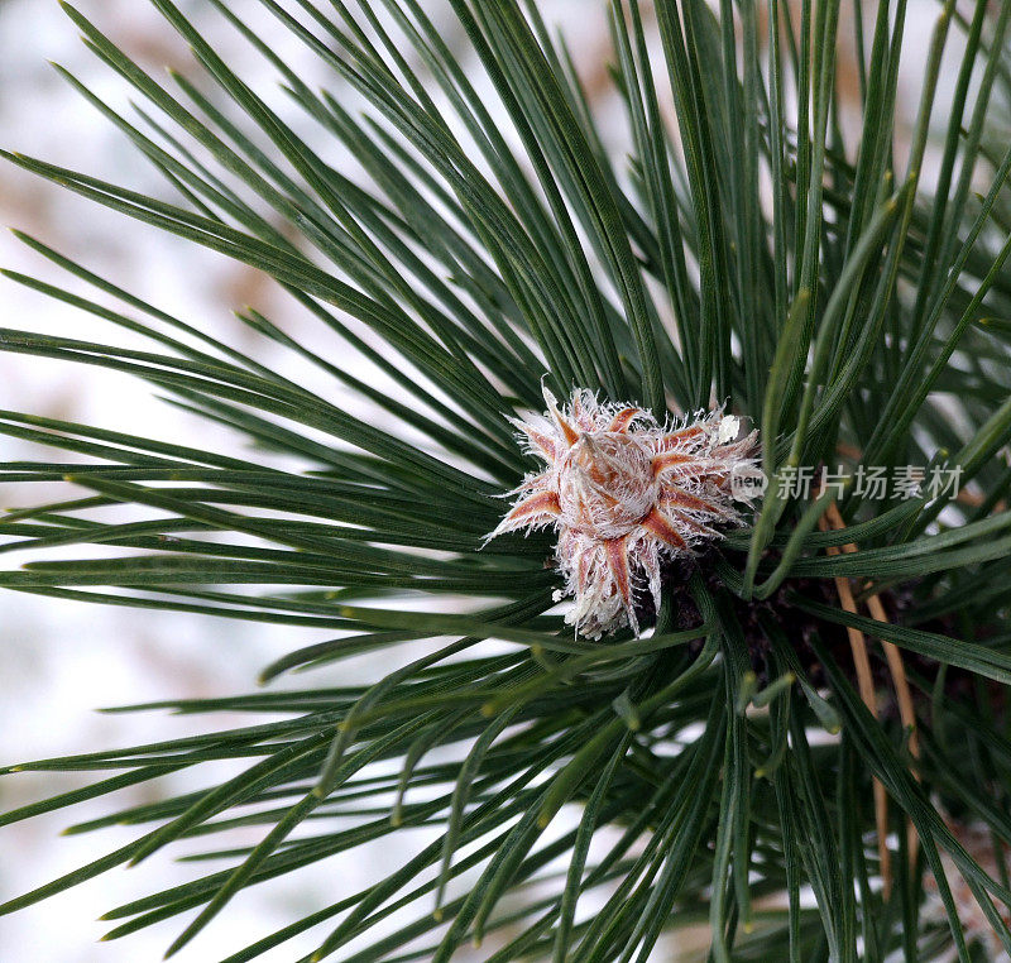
What width must the gripper clear to close on the pink and white pine cone at (627,498) (inches)? Roughly is fine. Answer in JSON.
Answer:
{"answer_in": 1}
